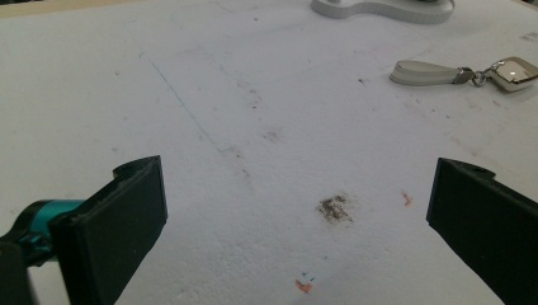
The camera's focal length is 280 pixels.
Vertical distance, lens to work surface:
6.2 inches
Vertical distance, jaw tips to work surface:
2.6 inches
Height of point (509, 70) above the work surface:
0.8 inches
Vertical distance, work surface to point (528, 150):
0.0 inches
